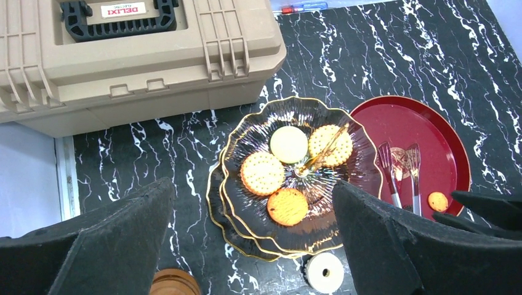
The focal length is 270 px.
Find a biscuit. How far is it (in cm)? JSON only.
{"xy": [287, 205], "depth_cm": 28.3}
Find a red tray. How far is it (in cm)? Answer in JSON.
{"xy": [399, 121], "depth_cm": 60.8}
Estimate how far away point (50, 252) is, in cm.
6.1
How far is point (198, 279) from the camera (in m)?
0.48
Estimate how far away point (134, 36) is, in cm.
34.8
